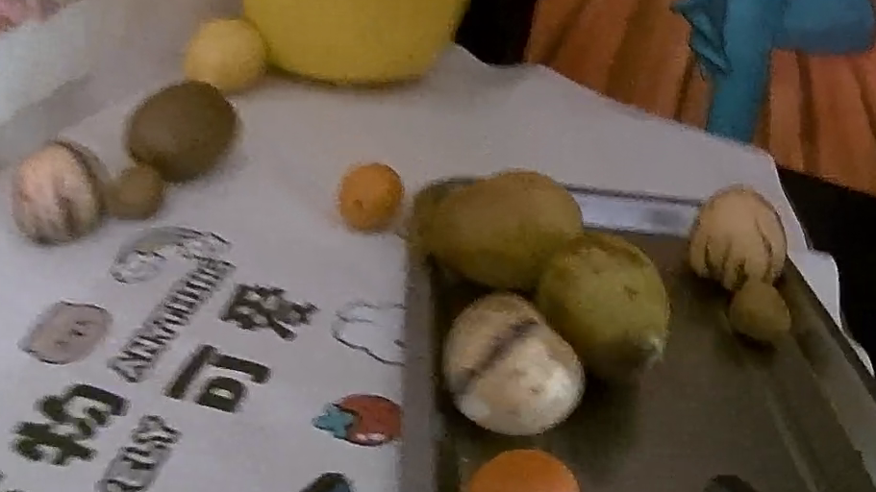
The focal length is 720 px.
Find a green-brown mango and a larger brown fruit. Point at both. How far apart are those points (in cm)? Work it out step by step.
Green-brown mango: at (604, 305), depth: about 26.7 cm
Larger brown fruit: at (497, 229), depth: about 30.7 cm
Offset across the image: about 5.3 cm
Depth offset = 30.7 - 26.7 = 4.0 cm
Total distance = sqrt(offset across the image^2 + depth offset^2) = sqrt(5.3^2 + 4.0^2) = 6.6 cm
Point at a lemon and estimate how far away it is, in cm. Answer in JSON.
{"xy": [223, 55], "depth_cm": 44.6}
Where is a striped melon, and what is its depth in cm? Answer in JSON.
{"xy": [59, 204], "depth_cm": 27.2}
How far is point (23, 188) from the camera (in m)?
0.26
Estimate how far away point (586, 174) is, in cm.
47.6
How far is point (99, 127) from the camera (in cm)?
38.6
